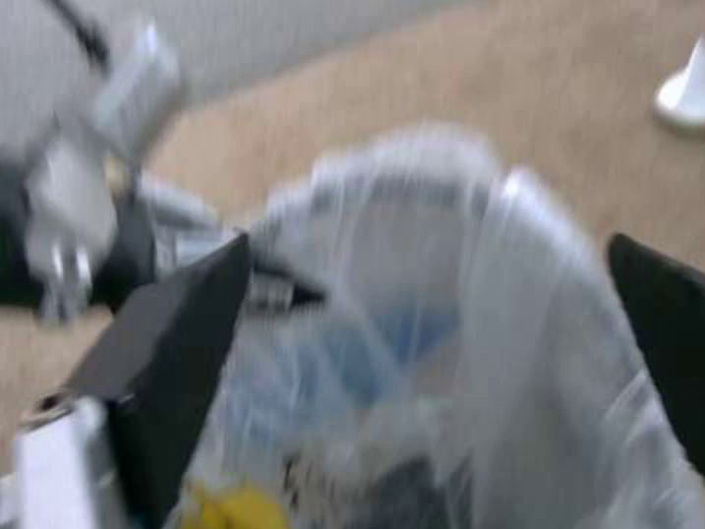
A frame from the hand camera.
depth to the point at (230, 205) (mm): 897
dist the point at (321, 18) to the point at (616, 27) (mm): 702
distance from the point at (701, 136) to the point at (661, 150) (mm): 80
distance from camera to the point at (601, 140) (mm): 805
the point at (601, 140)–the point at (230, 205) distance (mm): 683
